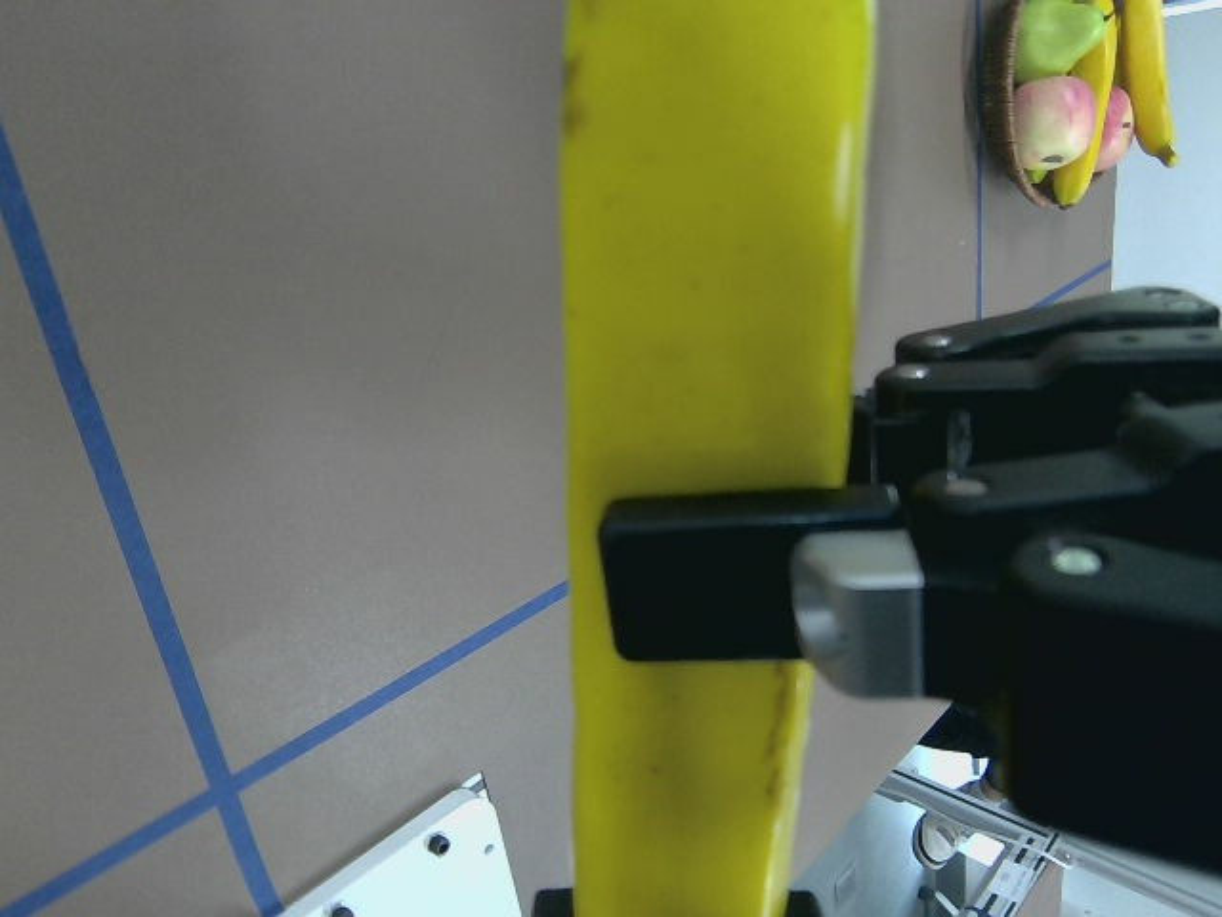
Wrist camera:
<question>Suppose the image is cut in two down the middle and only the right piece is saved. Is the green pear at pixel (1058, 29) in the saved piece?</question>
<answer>yes</answer>
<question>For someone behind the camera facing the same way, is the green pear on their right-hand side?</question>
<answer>yes</answer>
